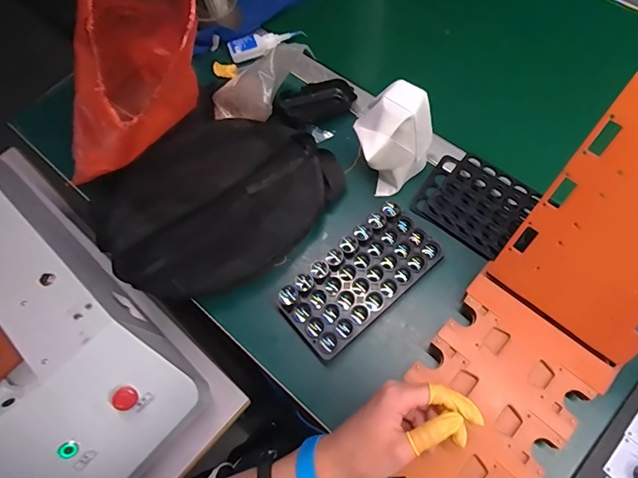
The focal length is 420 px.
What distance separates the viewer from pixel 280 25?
776 millimetres

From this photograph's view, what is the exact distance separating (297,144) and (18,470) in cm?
52.5

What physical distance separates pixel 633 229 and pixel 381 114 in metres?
0.283

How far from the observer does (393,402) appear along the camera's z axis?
0.367 m

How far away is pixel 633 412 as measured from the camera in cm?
41.4

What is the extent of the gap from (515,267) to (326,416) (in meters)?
0.264

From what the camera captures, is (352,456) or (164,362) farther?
(164,362)

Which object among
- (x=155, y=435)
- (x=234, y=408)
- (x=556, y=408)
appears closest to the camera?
(x=556, y=408)

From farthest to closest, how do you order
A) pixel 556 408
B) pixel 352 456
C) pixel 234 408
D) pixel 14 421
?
1. pixel 234 408
2. pixel 14 421
3. pixel 556 408
4. pixel 352 456

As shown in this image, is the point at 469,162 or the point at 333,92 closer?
the point at 469,162

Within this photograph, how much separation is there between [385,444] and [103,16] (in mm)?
540

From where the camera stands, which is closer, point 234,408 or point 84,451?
point 84,451

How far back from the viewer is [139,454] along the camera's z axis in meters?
0.595

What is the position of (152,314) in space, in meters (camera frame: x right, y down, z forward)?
(-0.300, 0.137, 0.788)

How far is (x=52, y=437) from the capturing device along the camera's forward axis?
1.809 ft

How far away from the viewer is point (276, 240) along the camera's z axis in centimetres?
54.7

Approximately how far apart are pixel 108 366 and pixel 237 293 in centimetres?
20.1

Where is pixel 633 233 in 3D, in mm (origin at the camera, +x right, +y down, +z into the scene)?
(289, -6, 359)

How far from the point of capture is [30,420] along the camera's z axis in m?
0.540

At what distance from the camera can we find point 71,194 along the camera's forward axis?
1.068 metres

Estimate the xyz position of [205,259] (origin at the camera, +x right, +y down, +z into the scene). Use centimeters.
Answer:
(-14.2, 2.5, 54.3)

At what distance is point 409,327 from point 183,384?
33.2 centimetres

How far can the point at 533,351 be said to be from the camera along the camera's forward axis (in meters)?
0.428
